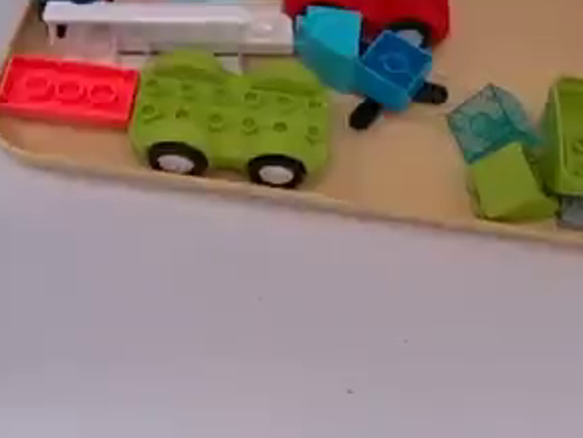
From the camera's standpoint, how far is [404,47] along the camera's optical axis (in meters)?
0.418

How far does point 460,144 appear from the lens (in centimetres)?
42.0

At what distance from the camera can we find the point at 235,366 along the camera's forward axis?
0.361m

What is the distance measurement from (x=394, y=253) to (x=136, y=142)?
0.136m

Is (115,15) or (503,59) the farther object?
(503,59)

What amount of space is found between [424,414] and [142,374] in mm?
126

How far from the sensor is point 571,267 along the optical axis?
0.397 m

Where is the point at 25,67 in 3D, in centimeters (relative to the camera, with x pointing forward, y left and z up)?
(41.3, 13.4, 7.7)

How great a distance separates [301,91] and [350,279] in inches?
3.85

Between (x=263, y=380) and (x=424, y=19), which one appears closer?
(x=263, y=380)

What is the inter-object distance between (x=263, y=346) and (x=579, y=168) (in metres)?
0.174

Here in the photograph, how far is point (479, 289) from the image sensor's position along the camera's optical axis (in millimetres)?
388

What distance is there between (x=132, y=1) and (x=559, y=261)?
0.255 meters

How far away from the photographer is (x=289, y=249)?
1.281 feet

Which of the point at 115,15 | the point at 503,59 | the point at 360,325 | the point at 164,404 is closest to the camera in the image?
the point at 164,404

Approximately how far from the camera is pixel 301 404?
13.96 inches

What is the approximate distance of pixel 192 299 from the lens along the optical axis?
1.229ft

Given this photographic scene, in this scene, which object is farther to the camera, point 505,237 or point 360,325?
point 505,237

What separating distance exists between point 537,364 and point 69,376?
0.212 meters

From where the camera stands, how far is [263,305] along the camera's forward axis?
0.376 m

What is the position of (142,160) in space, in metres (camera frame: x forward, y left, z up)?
(0.400, 0.073, 0.029)

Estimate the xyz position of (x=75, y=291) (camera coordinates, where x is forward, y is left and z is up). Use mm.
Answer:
(372, 97, -33)

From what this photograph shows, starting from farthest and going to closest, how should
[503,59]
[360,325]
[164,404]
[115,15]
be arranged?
[503,59] > [115,15] > [360,325] > [164,404]
